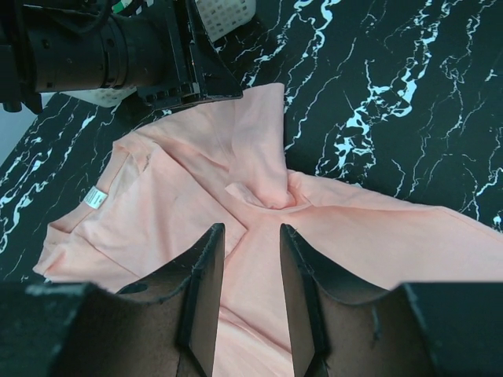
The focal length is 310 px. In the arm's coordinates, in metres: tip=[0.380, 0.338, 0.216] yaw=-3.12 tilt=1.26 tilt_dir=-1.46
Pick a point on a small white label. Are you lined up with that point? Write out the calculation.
Small white label: at (96, 198)
Spot straight below the gripper: (306, 274)
Offset right in the picture ≈ -0.282 m
Offset up in the picture ≈ 0.113 m
Picture right, in the arm's axes = (cos(yaw), sin(yaw)) = (cos(-3.12), sin(-3.12)) = (-1.000, -0.022)
Picture up, in the arm's axes = (-sin(yaw), cos(yaw)) = (0.022, -1.000)
Move = offset right × picture right + offset up × picture up = -0.282 × (-1.000, -0.022) + 0.113 × (0.022, -1.000) = (0.284, -0.107) m
Target = tip + move = (0.380, 0.338) + (0.284, -0.107) = (0.664, 0.231) m
Distance to move = √(0.284² + (-0.107)²) = 0.303 m
Lined up (within 0.02 m)? 0.303 ≥ 0.02, so no
